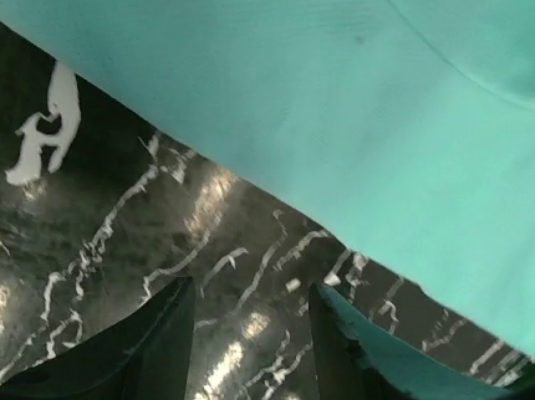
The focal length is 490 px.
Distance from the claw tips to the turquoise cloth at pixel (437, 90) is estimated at 99 millimeters.
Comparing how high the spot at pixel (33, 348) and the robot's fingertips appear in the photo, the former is lower.
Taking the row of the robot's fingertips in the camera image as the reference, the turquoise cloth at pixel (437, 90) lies above it.
